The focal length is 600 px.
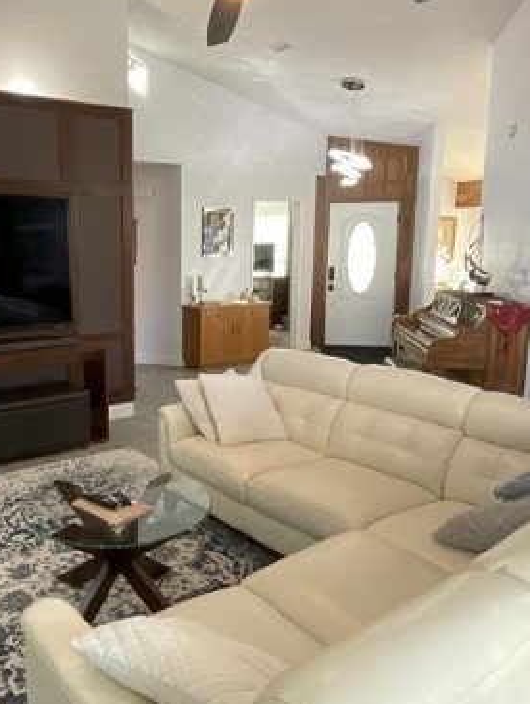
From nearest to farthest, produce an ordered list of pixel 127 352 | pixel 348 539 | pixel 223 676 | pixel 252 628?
1. pixel 223 676
2. pixel 252 628
3. pixel 348 539
4. pixel 127 352

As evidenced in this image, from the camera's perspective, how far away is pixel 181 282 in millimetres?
6862

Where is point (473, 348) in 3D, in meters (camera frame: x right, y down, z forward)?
(1.26, -0.03, 4.08)

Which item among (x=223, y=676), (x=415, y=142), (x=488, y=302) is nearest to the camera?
(x=223, y=676)

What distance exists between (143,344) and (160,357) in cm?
30

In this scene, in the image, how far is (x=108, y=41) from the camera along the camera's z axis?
4490 millimetres

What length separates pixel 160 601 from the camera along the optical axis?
92.1 inches

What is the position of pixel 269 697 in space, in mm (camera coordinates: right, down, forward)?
(-1, 506, 891)

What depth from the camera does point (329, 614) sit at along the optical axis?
1754 mm

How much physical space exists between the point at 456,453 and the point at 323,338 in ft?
20.2

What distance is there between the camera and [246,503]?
2.76m

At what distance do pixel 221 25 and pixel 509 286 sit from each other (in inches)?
108

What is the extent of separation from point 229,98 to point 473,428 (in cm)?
556

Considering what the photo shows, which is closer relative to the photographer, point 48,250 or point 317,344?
point 48,250

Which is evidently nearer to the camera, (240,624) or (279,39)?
(240,624)

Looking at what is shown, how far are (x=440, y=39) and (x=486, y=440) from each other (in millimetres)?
3601

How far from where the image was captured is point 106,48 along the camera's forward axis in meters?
4.49

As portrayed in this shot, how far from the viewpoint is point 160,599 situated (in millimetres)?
2348

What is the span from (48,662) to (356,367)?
2268 mm

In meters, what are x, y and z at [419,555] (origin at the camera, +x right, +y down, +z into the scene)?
(0.48, 0.67, 2.10)

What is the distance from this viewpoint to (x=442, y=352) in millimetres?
4124

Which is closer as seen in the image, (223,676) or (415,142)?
(223,676)

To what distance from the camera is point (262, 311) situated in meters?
7.22
